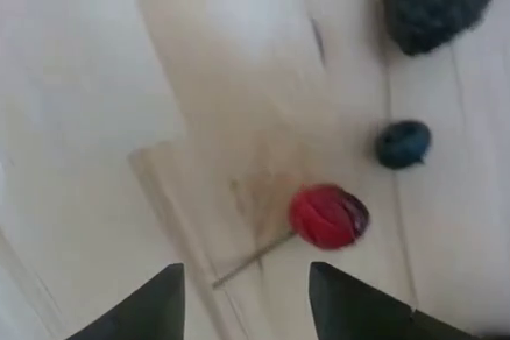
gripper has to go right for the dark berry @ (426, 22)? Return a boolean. true
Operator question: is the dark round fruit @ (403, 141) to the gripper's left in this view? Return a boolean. false
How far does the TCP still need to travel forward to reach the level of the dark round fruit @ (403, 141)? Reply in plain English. The gripper's remaining advance to be level with the dark round fruit @ (403, 141) is 13 millimeters.
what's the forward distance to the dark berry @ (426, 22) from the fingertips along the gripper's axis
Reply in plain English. Looking down the gripper's axis, the fingertips are behind the dark berry @ (426, 22) by 12 millimeters.
